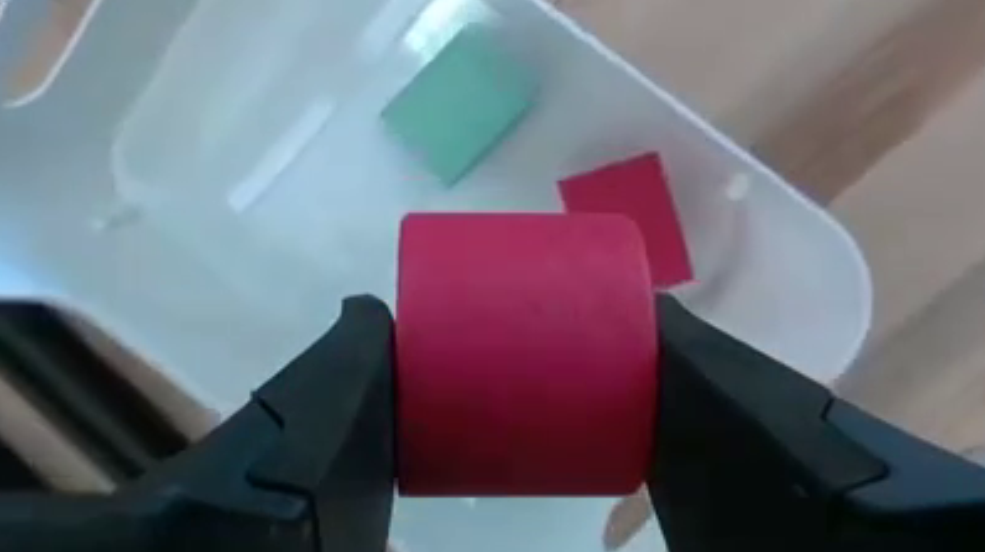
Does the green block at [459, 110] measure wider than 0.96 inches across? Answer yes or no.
yes
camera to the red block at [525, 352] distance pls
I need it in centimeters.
8.6 centimeters
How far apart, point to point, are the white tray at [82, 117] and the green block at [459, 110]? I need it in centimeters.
11.4 centimeters
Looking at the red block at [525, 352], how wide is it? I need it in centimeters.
2.9 centimeters
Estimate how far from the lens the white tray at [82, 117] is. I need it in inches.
9.5 inches
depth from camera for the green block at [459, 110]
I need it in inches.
9.7 inches
